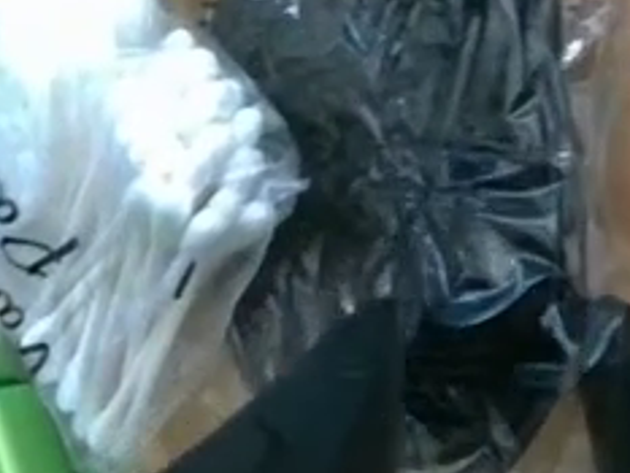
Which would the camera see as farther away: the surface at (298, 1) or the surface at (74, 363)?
Between the surface at (298, 1) and the surface at (74, 363), the one lying at greater depth is the surface at (74, 363).

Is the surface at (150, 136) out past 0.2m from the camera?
no

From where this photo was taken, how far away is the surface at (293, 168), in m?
The surface at (293, 168) sits 0.12m from the camera.

